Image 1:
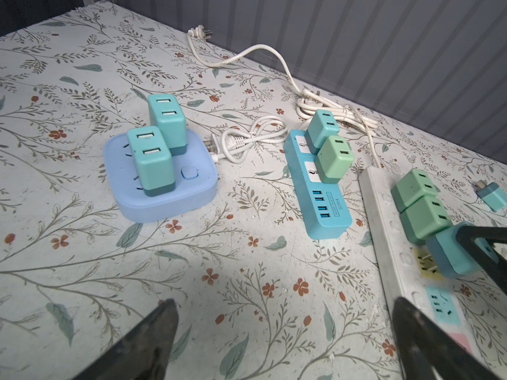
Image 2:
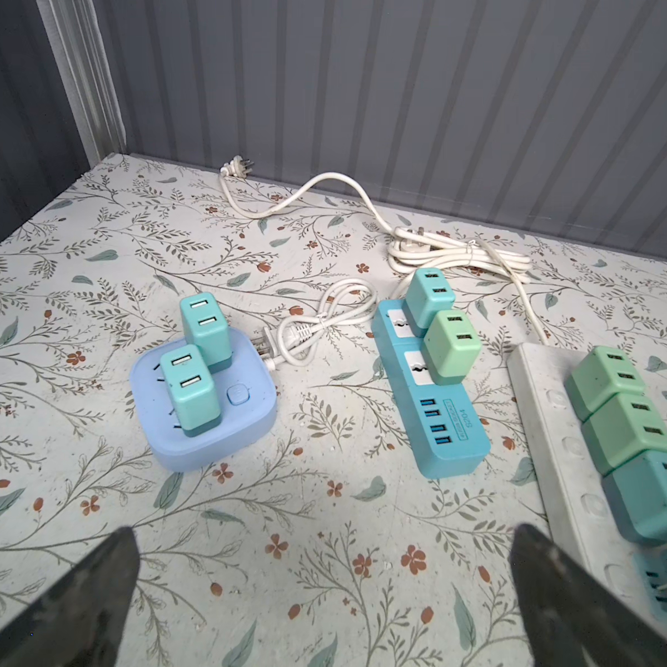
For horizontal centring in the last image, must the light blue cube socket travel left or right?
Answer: left
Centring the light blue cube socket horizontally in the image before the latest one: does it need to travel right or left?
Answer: right
